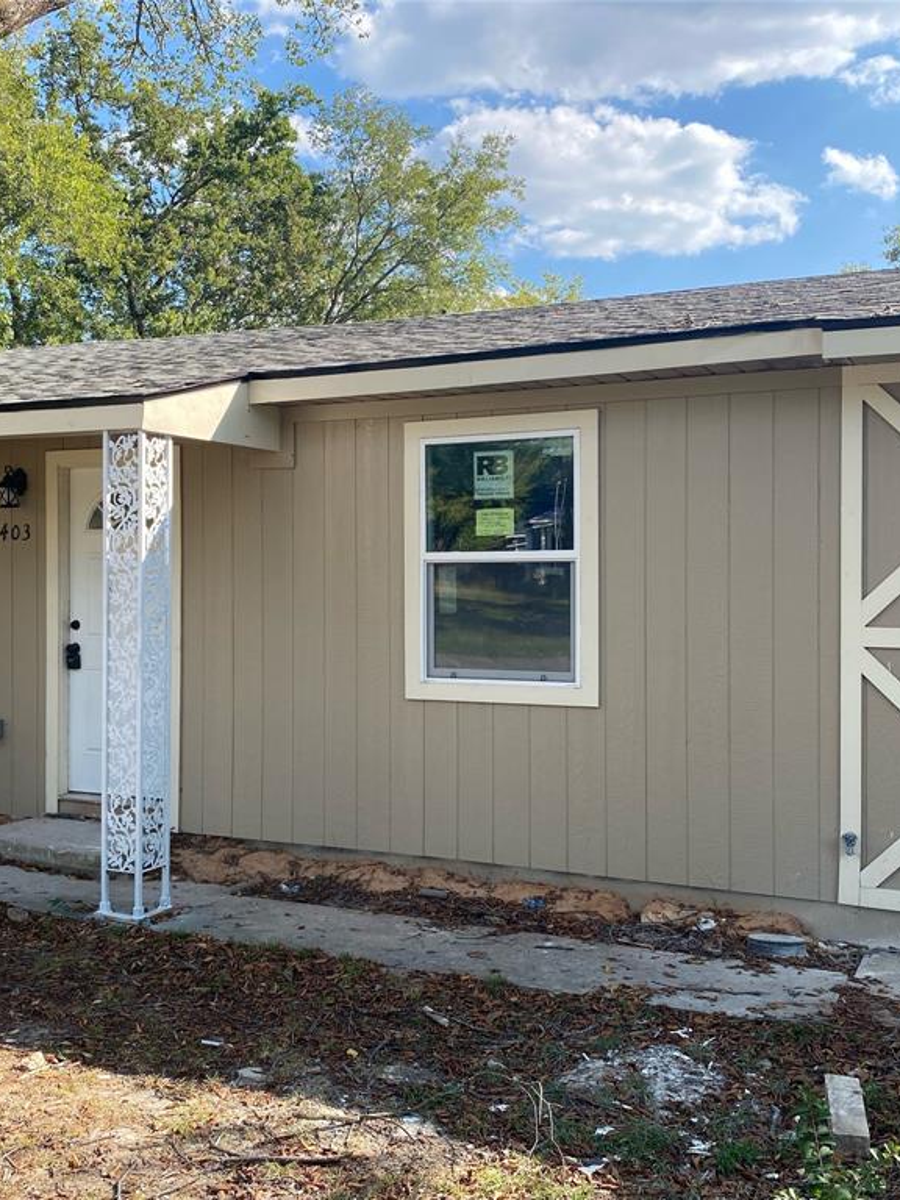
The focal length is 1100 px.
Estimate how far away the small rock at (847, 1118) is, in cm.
301.8
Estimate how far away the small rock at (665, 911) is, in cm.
518.4
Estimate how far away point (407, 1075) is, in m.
3.533
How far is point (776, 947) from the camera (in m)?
4.773
